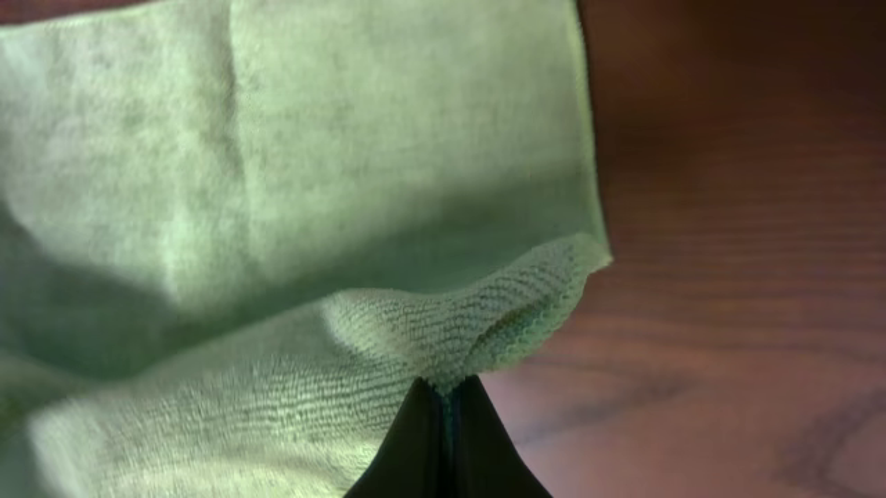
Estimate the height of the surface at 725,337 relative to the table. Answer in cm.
approximately 0.0 cm

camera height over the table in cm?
approximately 19.2 cm

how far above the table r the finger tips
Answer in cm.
approximately 9.9 cm

